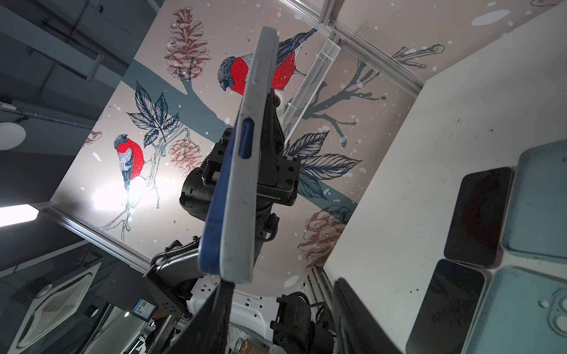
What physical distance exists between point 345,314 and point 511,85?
0.541 metres

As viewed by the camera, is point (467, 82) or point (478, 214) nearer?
point (478, 214)

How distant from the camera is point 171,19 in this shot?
713 mm

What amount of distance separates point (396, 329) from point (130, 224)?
2.748 ft

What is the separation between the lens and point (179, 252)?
0.382 meters

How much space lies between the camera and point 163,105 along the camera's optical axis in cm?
72.2

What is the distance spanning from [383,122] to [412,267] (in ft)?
1.760

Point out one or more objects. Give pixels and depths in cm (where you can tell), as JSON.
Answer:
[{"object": "blue phone", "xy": [215, 214]}, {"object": "white phone case", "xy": [242, 183], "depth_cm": 8.7}]

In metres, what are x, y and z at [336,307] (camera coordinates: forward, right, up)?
(0.090, 0.024, -0.056)

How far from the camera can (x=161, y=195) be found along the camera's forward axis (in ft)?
2.382

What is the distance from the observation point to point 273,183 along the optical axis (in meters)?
0.192

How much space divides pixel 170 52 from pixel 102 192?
0.531 m

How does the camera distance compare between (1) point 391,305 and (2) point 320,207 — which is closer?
(1) point 391,305

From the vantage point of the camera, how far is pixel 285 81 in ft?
2.418

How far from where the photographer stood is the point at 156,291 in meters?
0.390

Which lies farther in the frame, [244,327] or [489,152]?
[244,327]

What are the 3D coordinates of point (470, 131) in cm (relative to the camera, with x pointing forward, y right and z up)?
(40.6, 38.3, 8.2)

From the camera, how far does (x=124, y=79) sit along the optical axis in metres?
0.714
